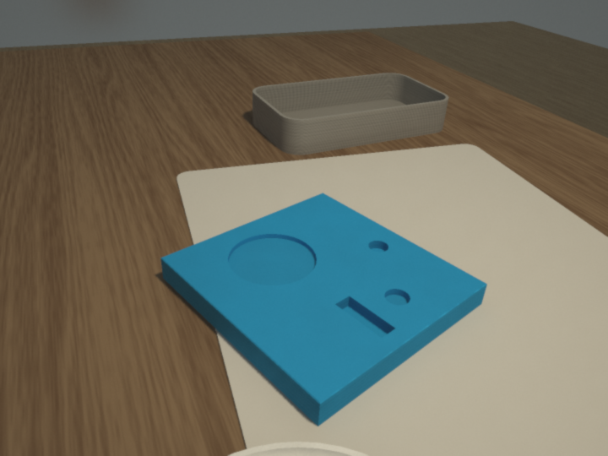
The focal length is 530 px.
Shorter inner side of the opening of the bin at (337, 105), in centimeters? ~9.8 cm
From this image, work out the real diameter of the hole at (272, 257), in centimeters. ~5.4 cm
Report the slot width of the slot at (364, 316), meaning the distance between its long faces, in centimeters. ~1.1 cm
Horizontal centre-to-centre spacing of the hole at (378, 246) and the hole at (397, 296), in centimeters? ~5.0 cm
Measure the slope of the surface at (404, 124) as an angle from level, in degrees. ~90 deg
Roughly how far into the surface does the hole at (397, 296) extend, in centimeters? ~0.4 cm
